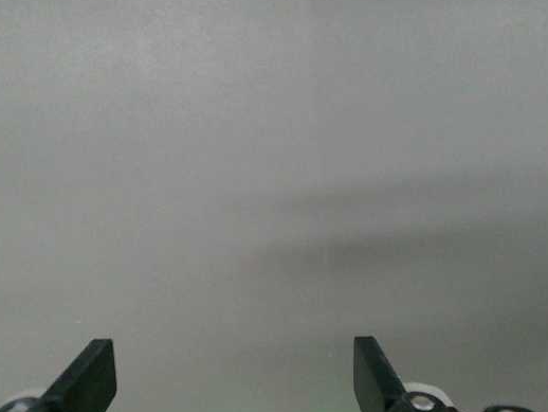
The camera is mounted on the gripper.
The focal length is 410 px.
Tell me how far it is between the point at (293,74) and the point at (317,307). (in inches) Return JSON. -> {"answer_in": 13.0}
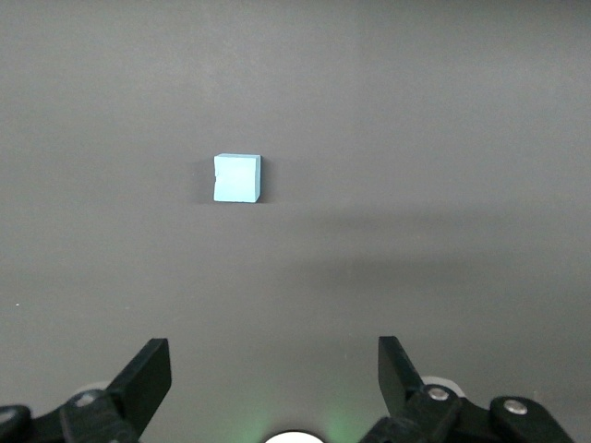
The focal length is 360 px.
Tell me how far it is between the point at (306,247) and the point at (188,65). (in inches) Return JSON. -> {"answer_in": 12.6}
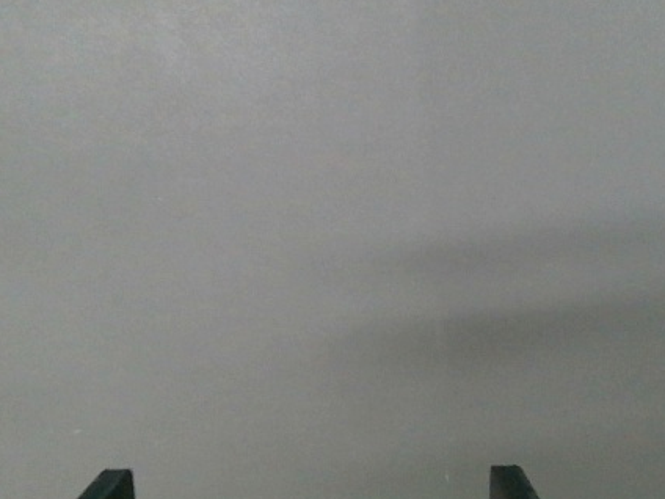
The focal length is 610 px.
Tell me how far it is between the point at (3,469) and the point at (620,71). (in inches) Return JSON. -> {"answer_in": 28.2}
